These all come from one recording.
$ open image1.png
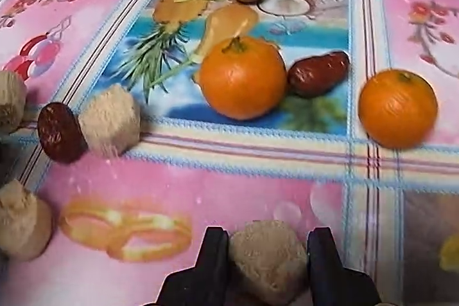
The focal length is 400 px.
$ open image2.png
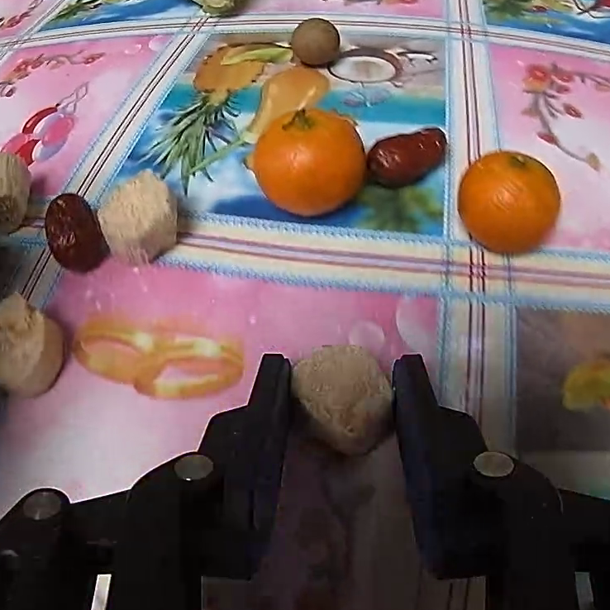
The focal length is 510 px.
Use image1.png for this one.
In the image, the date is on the right.
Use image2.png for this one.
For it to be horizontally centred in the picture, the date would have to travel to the left.
